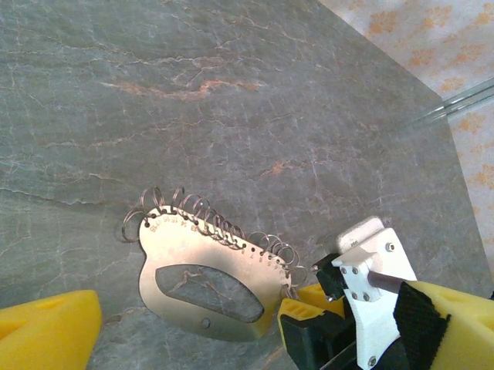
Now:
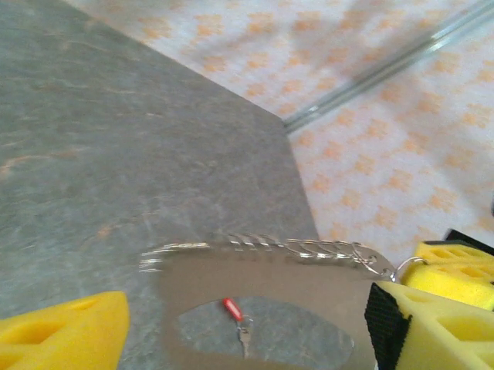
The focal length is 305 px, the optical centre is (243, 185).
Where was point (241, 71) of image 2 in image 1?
[411, 32]
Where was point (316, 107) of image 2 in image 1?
[491, 84]
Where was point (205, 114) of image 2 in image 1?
[367, 76]
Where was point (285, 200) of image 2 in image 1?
[444, 187]
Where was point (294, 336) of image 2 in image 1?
hidden
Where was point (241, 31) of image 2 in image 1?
out of view
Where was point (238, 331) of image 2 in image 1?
hidden
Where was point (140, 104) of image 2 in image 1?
[311, 54]
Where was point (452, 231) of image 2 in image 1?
out of view
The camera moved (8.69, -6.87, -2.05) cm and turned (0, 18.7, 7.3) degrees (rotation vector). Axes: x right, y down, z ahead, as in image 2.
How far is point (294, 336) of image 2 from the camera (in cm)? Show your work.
Match in image 1: hidden, so can't triangulate
Estimated depth ≈ 52.7 cm
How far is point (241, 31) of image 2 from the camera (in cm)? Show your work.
Match in image 1: out of view, so can't triangulate
Estimated depth ≈ 57.0 cm
